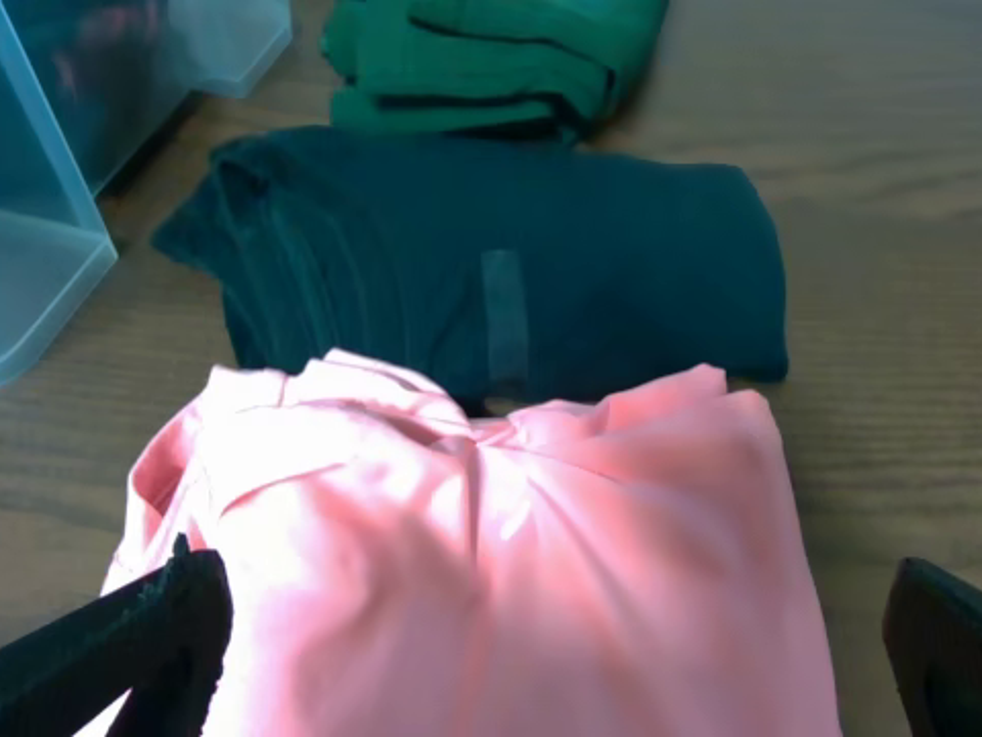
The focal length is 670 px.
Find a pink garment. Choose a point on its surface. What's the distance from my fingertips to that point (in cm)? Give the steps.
Where the fingertips would meet: at (555, 609), depth ≈ 9.5 cm
Pink garment: at (500, 553), depth ≈ 16.0 cm
Forward = object depth − fingertip depth = 16.0 − 9.5 = 6.5 cm
Right of the fingertips ≈ -1.3 cm
Down from the fingertips ≈ 1.0 cm
Straight-line distance = √(forward² + right² + down²) = √(6.5² + (-1.3)² + 1.0²) = 6.7 cm
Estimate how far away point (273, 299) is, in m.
0.22
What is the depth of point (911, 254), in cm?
28.6
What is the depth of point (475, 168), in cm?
24.5
